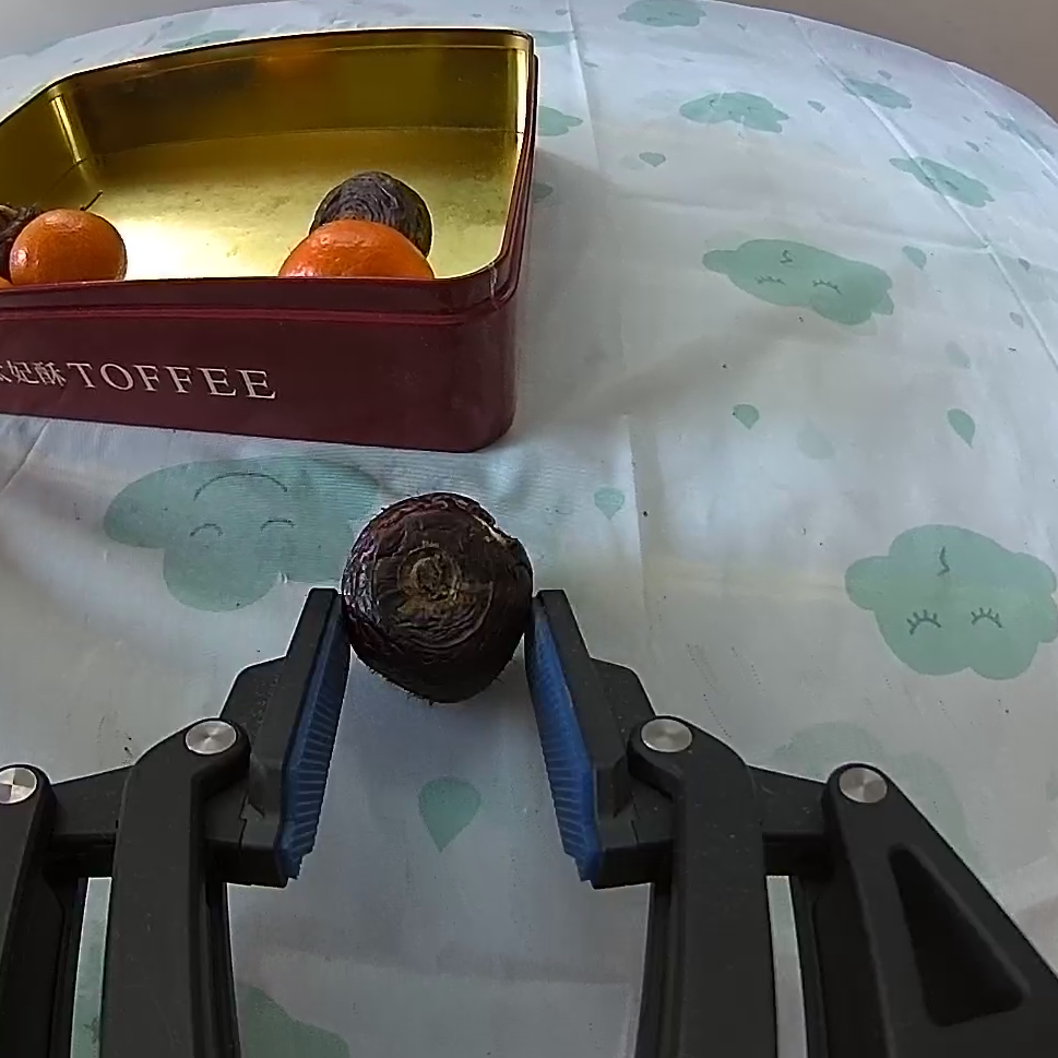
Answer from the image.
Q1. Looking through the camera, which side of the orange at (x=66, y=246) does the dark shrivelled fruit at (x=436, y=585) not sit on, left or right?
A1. Left.

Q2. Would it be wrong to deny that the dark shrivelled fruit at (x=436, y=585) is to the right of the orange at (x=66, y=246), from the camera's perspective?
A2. Yes.

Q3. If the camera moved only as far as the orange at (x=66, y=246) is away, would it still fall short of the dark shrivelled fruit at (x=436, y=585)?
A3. No.

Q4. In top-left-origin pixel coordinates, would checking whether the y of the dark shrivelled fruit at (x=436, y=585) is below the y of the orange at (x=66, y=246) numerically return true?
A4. No.

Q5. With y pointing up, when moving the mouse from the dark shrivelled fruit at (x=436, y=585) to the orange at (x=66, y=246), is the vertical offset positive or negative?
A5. Positive.

